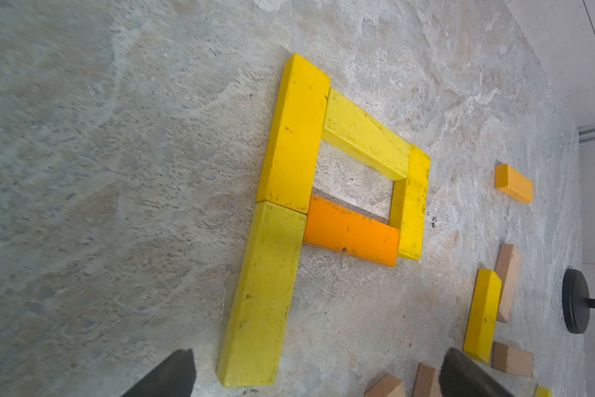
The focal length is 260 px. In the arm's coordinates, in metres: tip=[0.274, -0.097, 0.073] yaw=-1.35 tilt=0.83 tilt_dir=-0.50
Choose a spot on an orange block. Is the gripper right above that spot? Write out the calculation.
Orange block: pixel (352, 236)
Spot straight below the gripper: (262, 325)
Offset right in the image ≈ 0.062 m
Offset up in the image ≈ 0.042 m
Image right, in the arm's axes = (cos(yaw), sin(yaw)) = (cos(-1.35), sin(-1.35)) = (0.219, -0.976)
Image up, in the arm's axes = (-sin(yaw), cos(yaw)) = (0.976, 0.219)
Move = offset right · image right + offset up · image up = 0.062 · (0.219, -0.976) + 0.042 · (0.976, 0.219) = (0.055, -0.051) m
Target = tip + move = (0.274, -0.097) + (0.055, -0.051) = (0.329, -0.148) m
Distance to move = √(0.055² + (-0.051)²) = 0.075 m
Lined up (within 0.02 m)? 0.075 ≥ 0.02, so no
